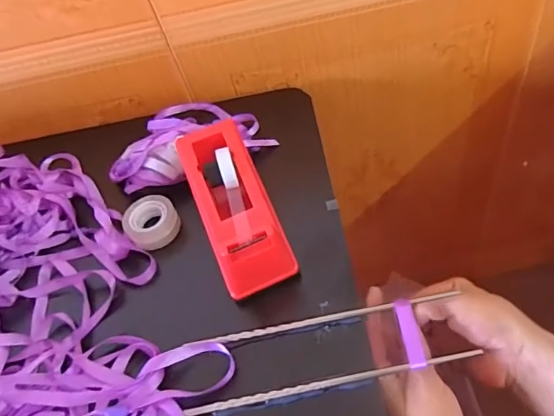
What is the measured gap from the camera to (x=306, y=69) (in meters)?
0.582

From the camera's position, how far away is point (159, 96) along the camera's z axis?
59.0cm

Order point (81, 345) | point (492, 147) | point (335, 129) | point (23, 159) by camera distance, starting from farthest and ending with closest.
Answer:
point (492, 147) > point (335, 129) > point (23, 159) > point (81, 345)

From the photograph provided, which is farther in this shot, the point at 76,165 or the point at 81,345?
the point at 76,165

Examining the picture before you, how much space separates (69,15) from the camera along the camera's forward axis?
0.491 metres

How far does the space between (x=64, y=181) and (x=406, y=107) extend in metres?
0.449

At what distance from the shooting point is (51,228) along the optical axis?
0.478 m

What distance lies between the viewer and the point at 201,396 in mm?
374

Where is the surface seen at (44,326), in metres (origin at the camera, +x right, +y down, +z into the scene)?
(-0.200, 0.100, 0.442)

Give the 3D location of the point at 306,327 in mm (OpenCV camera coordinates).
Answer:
(25, 94, 386)

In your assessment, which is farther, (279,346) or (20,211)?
(20,211)

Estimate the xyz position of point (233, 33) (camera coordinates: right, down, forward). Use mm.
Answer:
(-49, -201, 535)

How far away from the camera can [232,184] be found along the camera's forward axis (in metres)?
0.407

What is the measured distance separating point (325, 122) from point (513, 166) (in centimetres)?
39.2

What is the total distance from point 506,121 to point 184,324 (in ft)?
1.869

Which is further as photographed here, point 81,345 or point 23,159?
point 23,159

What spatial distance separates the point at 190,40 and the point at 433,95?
343mm

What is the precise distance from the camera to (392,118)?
26.67 inches

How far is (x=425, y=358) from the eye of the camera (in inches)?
13.74

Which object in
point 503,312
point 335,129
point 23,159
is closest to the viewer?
point 503,312

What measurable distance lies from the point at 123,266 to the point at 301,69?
0.309 m

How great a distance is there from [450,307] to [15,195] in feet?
1.423

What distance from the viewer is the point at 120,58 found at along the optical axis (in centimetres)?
55.0
